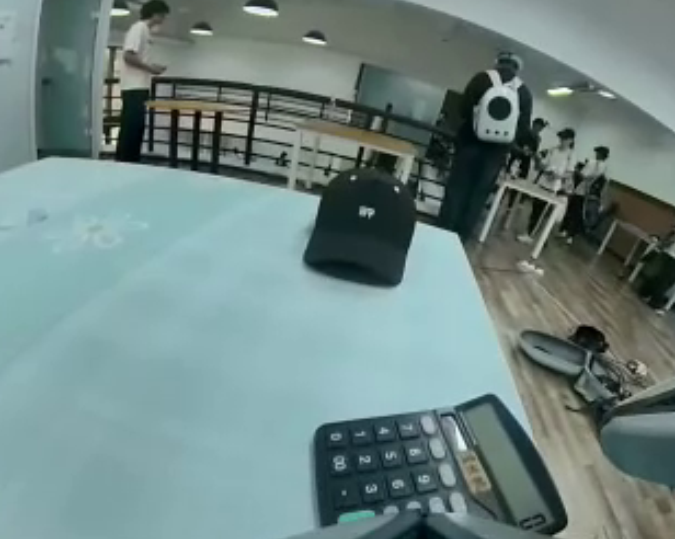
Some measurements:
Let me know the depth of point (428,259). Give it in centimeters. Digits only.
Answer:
58.3
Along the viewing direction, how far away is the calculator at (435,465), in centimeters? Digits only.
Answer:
18.0
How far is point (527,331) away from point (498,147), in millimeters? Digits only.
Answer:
1542
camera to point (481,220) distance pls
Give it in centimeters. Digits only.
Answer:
329.2
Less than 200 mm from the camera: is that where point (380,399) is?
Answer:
Nope
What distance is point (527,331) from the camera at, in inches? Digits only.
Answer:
66.6
